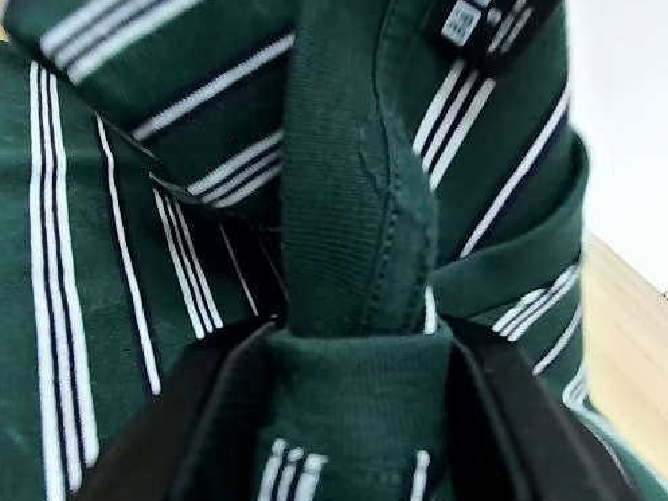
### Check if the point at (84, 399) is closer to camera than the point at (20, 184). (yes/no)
yes

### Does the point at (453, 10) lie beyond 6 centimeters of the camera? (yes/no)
yes

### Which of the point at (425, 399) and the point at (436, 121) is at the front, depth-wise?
the point at (425, 399)

